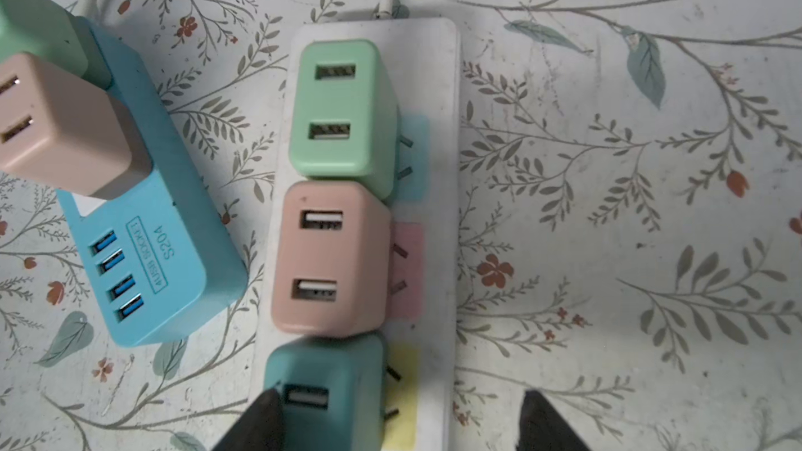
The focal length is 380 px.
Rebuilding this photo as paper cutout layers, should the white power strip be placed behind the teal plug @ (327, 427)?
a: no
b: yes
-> b: yes
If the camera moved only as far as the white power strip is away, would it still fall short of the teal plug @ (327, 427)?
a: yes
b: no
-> b: no
